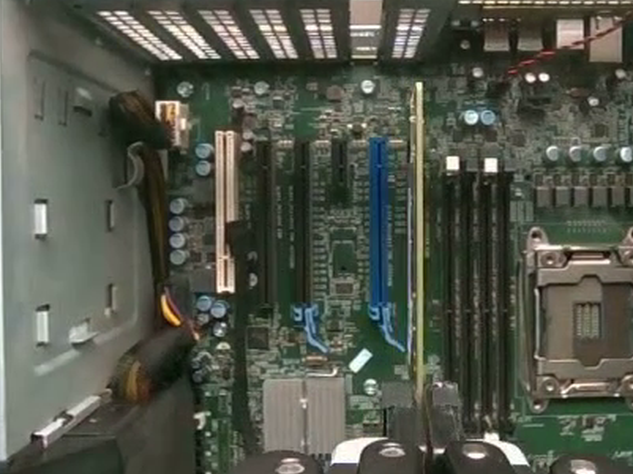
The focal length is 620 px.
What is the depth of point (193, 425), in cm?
31.8
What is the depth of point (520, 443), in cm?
34.5
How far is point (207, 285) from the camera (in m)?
0.337
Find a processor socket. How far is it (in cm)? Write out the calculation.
Location: (588, 296)
Endpoints: (588, 245), (588, 397)
Apparent size = 397 − 245 = 152 px
True size ≈ 8.4 cm
Depth = focal length × true size ÷ apparent size = 620 × 8.4 ÷ 152 = 34.3 cm
